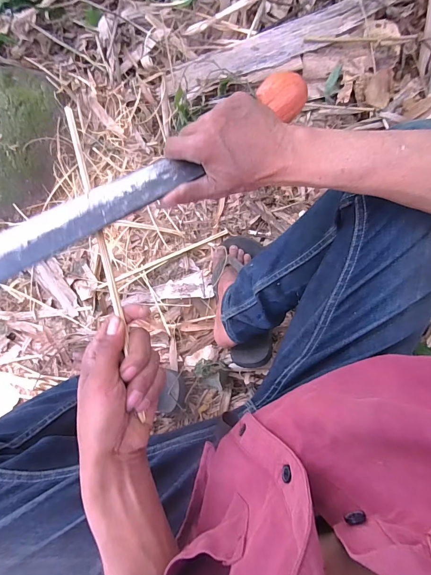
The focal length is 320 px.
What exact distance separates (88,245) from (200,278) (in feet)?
0.911

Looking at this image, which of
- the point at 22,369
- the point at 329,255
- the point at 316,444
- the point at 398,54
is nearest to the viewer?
the point at 316,444

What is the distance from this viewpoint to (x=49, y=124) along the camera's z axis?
0.710 metres

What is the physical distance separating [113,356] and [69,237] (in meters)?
0.111

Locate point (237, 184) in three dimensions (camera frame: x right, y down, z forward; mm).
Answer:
(20, -96, 299)

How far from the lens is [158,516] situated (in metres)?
0.290

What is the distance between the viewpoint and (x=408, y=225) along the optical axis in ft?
1.068

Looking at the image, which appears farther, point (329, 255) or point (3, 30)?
point (3, 30)

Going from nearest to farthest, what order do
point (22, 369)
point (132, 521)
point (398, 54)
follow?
point (132, 521) < point (398, 54) < point (22, 369)

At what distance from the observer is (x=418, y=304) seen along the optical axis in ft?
1.147

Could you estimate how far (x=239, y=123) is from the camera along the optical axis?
0.278 m

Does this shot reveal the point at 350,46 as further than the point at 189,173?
Yes

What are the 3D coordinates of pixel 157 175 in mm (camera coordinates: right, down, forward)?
(-56, -108, 305)

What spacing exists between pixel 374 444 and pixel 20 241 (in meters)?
0.310

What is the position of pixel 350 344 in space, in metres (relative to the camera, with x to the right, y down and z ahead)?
(0.151, 0.064, 0.371)

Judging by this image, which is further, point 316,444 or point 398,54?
point 398,54

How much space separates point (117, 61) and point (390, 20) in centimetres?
61.9

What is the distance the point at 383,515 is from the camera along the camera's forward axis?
0.612ft

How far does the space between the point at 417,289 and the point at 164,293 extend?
451mm

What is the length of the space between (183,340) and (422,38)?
77.8cm

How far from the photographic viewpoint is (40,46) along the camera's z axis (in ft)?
2.790

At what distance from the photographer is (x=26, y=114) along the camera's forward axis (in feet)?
2.247

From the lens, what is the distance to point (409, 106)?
658 millimetres
